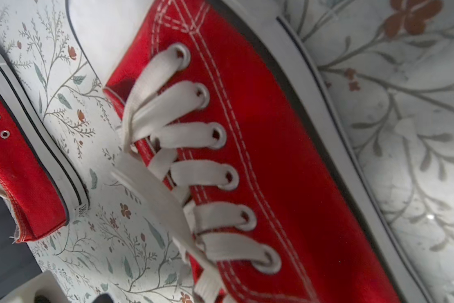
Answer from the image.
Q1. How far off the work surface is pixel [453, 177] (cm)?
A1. Approximately 0.0 cm

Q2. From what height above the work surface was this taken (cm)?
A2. Approximately 12.6 cm

